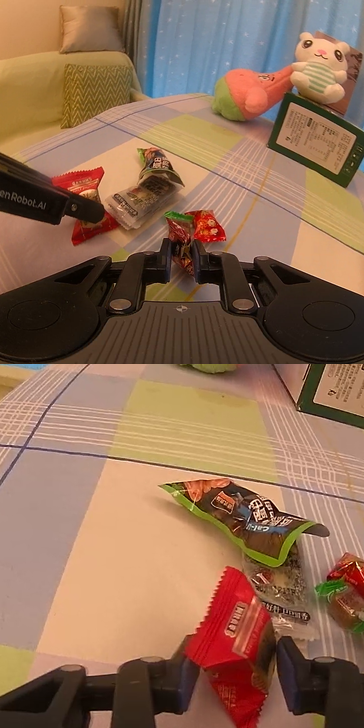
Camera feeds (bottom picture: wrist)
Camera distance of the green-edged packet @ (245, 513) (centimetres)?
Around 22.0 cm.

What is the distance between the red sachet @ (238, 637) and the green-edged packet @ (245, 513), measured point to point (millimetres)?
Around 101 mm.

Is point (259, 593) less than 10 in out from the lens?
Yep.

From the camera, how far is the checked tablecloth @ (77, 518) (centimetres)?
Around 24.4 cm.

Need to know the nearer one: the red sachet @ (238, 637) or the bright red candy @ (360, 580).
The red sachet.

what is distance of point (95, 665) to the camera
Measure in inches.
Around 6.9 in.

